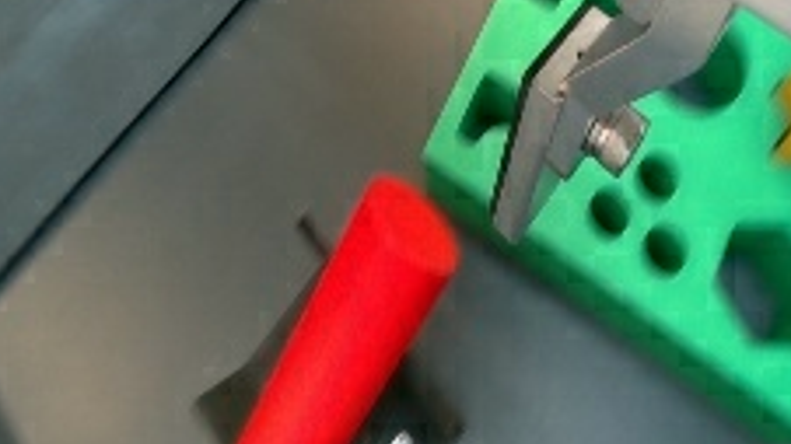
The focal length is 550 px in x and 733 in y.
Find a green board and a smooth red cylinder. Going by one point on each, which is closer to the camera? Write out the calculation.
Green board: pixel (705, 249), depth: about 29.1 cm
Smooth red cylinder: pixel (397, 253), depth: about 23.2 cm
Depths: 23.2 < 29.1
Answer: smooth red cylinder
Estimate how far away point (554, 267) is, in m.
0.32
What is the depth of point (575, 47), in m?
0.11
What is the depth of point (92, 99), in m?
0.41
